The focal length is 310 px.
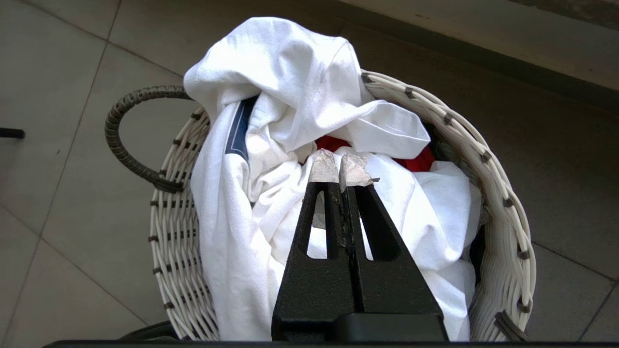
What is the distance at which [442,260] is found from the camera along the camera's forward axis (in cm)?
25.5

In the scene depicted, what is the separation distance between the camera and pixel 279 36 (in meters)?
0.27

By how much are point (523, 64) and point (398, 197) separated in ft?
1.31

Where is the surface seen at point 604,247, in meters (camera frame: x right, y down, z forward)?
(0.471, 0.118, 0.507)

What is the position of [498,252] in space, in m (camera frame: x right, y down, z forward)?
(0.158, 0.066, 0.267)

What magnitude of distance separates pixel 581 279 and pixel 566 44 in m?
0.38

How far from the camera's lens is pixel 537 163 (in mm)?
537

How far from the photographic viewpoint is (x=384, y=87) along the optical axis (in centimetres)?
27.7

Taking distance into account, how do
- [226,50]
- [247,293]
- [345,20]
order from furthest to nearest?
[345,20] > [226,50] > [247,293]

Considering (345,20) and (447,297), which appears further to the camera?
(345,20)

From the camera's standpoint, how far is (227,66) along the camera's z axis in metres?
0.27

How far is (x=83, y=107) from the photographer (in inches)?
35.00

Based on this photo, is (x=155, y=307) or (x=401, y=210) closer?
(x=401, y=210)

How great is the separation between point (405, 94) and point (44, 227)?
1.17 metres

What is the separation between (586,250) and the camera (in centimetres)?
51.6

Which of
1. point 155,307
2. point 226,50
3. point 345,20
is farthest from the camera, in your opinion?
point 155,307

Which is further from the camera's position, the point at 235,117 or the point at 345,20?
the point at 345,20

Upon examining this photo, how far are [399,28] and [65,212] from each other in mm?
1030

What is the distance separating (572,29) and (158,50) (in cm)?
82.4

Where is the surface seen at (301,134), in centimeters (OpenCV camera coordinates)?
(-0.9, -3.4, 27.2)

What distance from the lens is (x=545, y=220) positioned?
537 mm

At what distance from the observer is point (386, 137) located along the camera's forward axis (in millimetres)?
272

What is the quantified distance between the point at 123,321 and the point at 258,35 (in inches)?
36.44
